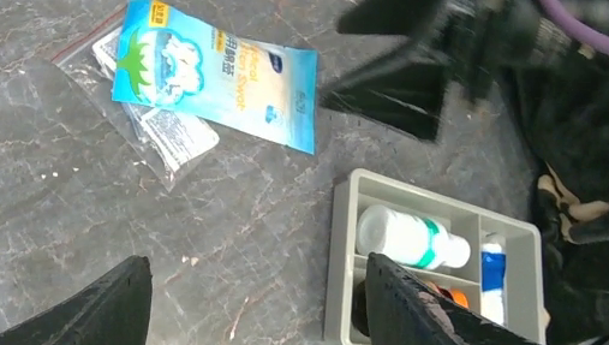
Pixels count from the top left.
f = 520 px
The packet at (x=256, y=87) and the point at (x=544, y=120) sit about 33.3 centimeters from each other.
Of the point at (x=166, y=105) and the point at (x=544, y=120), nearest the camera position is the point at (x=166, y=105).
Measured from the camera, the closer of the packet at (x=256, y=87) and the point at (x=607, y=90) is the packet at (x=256, y=87).
Between the point at (x=133, y=30) and the point at (x=508, y=203), the one closer to the camera is the point at (x=133, y=30).
In the real scene, the point at (x=133, y=30) and the point at (x=167, y=180) are separated by 10.8 centimeters, point to point.
